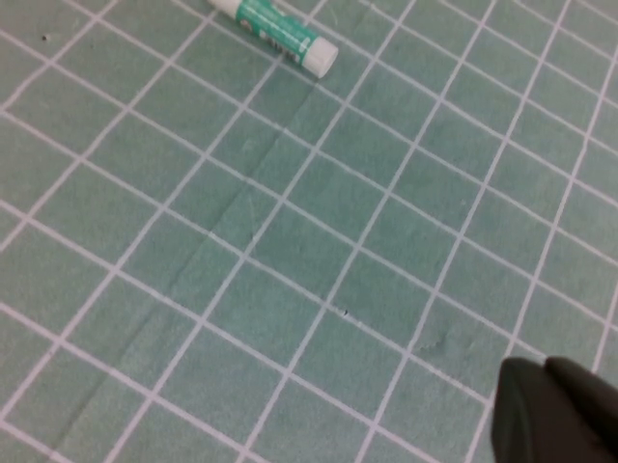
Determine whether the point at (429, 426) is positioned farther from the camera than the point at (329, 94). No.
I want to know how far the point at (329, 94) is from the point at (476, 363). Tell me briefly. Roughly 7.1 inches in a straight line.
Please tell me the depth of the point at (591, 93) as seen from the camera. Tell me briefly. 16.4 inches from the camera.
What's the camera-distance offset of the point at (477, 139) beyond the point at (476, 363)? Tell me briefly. My estimate is 2.4 inches.
